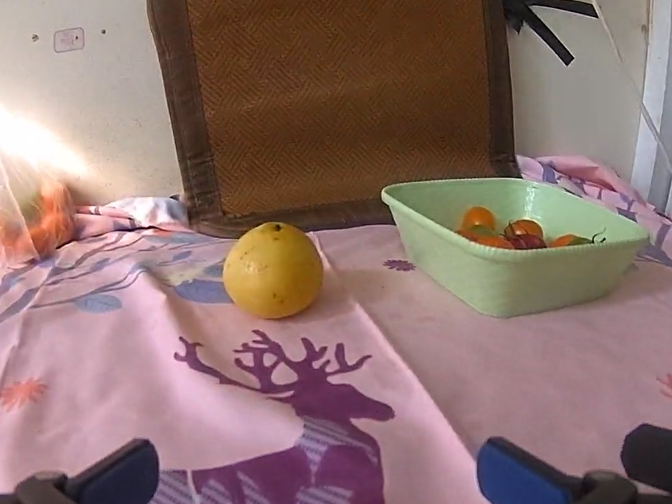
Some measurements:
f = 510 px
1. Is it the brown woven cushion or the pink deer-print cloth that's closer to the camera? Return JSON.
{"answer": "pink deer-print cloth"}
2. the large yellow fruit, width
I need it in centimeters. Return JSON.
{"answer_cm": 6.1}
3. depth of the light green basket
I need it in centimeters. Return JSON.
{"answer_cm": 30.2}
